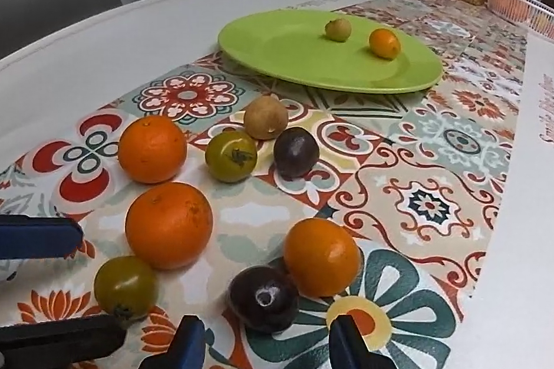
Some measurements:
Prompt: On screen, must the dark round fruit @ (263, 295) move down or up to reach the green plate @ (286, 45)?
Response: up

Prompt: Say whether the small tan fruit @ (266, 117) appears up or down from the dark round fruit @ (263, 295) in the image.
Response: up

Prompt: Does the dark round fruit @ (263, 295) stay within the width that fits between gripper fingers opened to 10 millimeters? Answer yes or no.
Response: no

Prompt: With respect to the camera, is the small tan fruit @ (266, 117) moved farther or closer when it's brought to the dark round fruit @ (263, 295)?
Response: closer

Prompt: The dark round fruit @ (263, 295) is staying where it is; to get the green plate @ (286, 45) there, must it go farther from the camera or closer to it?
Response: closer

